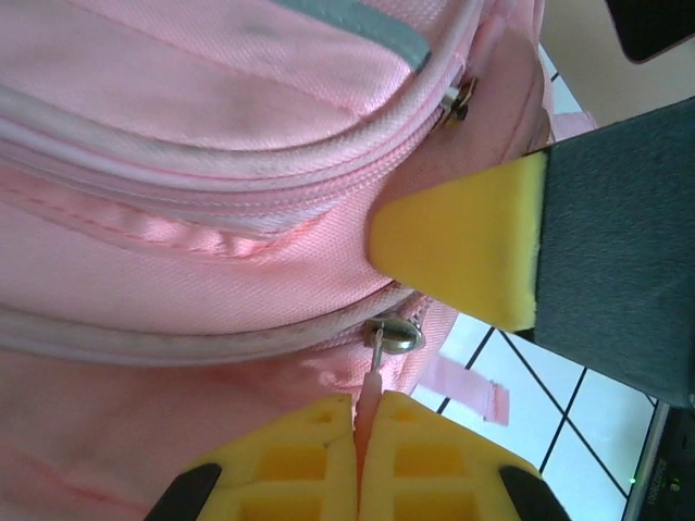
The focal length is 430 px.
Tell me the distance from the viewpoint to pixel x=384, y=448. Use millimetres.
69 millimetres
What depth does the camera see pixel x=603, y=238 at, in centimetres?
6.6 centimetres
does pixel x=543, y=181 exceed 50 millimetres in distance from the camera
yes
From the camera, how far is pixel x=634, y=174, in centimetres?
6.2 centimetres
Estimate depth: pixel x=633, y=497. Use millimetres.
357 millimetres
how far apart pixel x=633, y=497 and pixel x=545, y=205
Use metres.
0.410 metres
